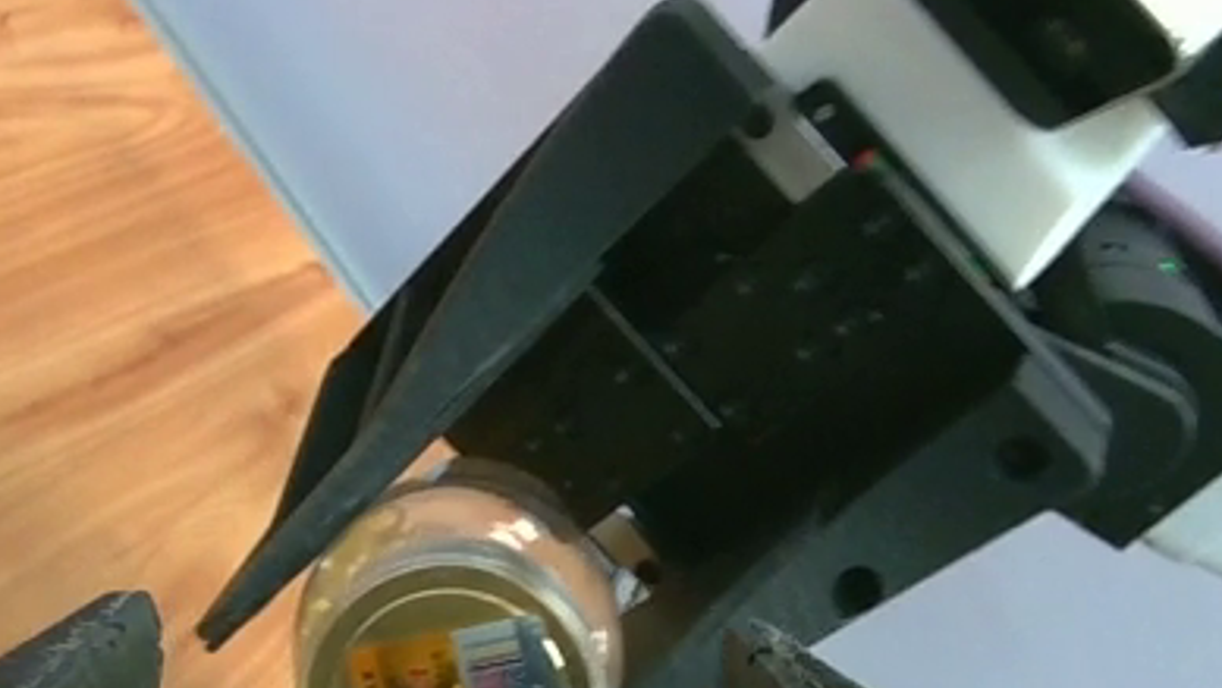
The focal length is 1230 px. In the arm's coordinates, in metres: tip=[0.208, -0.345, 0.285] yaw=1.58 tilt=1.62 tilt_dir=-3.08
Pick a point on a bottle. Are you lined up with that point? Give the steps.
Bottle: pixel (460, 642)
Going straight down, the gripper lands at: (408, 657)
Gap right in the picture ≈ 0.004 m
Gap up in the picture ≈ 0.002 m
Picture right, in the arm's axes = (cos(yaw), sin(yaw)) = (cos(1.58), sin(1.58)) = (-0.009, 1.000)
Picture up, in the arm's axes = (-sin(yaw), cos(yaw)) = (-1.000, -0.009)
Move = gap right × picture right + gap up × picture up = 0.004 × (-0.009, 1.000) + 0.002 × (-1.000, -0.009) = (-0.002, 0.004) m
Goal = tip + move = (0.208, -0.345) + (-0.002, 0.004) = (0.206, -0.341) m
Length of the move = √((-0.002)² + 0.004²) = 0.004 m
Lined up (within 0.02 m)? 0.004 < 0.02, so yes
